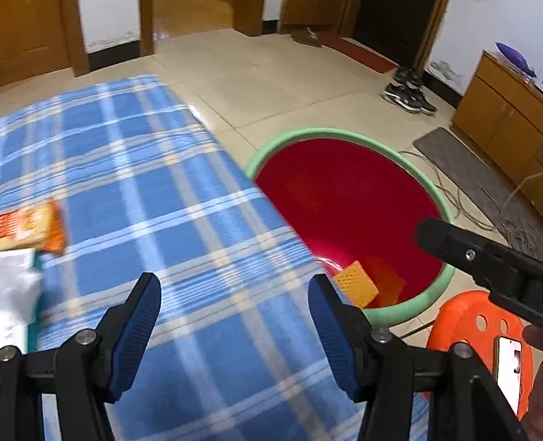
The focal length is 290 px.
How far does the camera sit from the orange wrapper at (19, 227)?
Answer:
Looks like 16.5 cm.
Quick one: depth of the point at (70, 87)?
Answer:
Its depth is about 124.1 cm.
From the camera's point of view, which is nearer: the point at (408, 278) or the point at (338, 56)?
Answer:
the point at (408, 278)
need distance the orange wrapper at (19, 227) to the point at (70, 87)
Answer:
About 160.6 cm apart.
